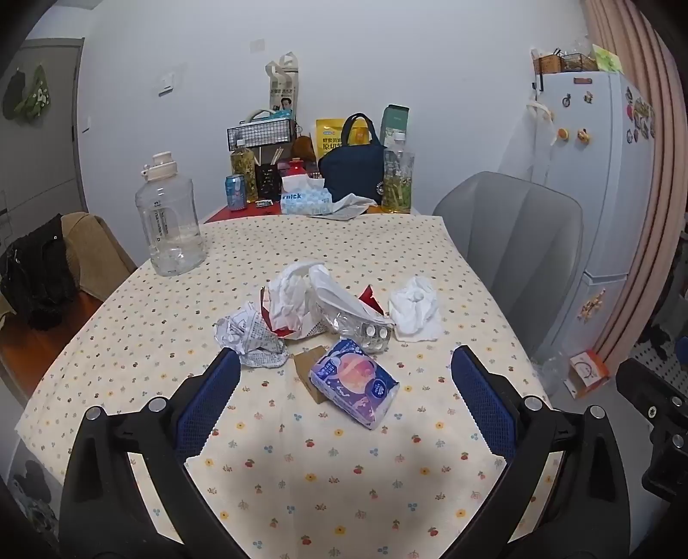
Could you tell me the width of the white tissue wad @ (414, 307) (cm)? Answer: 6.5cm.
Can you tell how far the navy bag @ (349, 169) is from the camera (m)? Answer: 0.747m.
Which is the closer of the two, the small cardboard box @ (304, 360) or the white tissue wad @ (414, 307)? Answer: The small cardboard box.
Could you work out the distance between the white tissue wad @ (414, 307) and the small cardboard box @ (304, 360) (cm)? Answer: 15.7cm.
